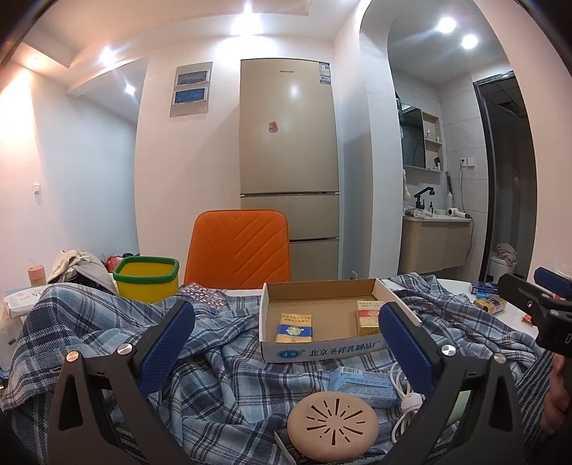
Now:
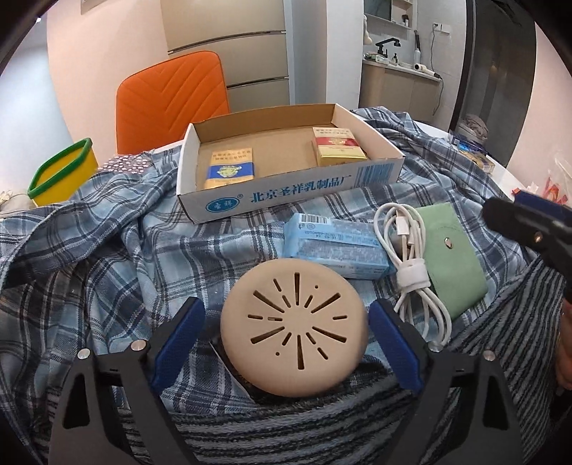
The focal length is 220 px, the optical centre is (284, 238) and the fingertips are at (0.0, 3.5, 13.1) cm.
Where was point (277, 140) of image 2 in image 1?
[329, 309]
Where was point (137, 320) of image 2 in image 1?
[210, 411]
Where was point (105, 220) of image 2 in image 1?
[196, 339]
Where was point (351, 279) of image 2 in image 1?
[370, 407]
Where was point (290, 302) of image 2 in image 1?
[331, 413]
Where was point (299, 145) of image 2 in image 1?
[345, 313]
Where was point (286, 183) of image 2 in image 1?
[334, 346]
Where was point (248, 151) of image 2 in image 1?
[309, 317]
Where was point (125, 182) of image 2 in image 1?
[207, 313]
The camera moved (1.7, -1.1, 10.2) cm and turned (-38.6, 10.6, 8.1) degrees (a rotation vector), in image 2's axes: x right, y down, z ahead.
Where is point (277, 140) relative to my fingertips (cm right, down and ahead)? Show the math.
In image 1: (329, 309)
Lens distortion: too large to triangulate
Estimated depth ≈ 30.2 cm
Right of the camera ≈ -1.1 cm
Down from the camera ≈ -14.5 cm
From the fingertips = (right, down, depth) − fingertips = (-1.1, -14.5, 30.2) − (0.0, 3.5, 13.1) = (-1.1, -18.0, 17.1) cm
Between the fingers? no
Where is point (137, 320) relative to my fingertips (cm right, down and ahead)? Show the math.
In image 1: (210, 411)
Lens distortion: too large to triangulate
Estimated depth ≈ 14.0 cm
Right of the camera ≈ -12.0 cm
Down from the camera ≈ 6.6 cm
From the fingertips = (right, down, depth) − fingertips = (-12.0, 6.6, 14.0) − (0.0, 3.5, 13.1) = (-12.0, 3.1, 0.9) cm
Between the fingers? no
